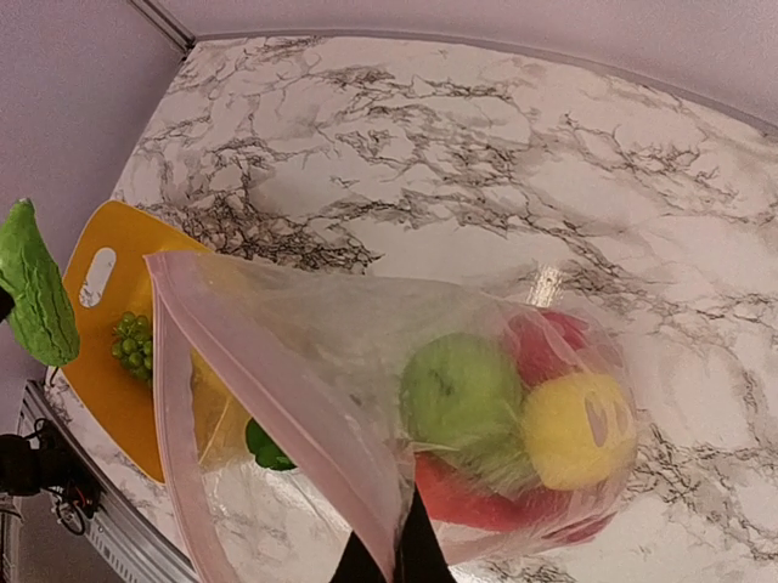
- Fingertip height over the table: 27.3 cm.
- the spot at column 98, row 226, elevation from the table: 10.6 cm.
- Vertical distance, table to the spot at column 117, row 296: 3.8 cm.
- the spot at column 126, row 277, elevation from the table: 3.5 cm.
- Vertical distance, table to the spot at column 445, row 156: 0.0 cm.
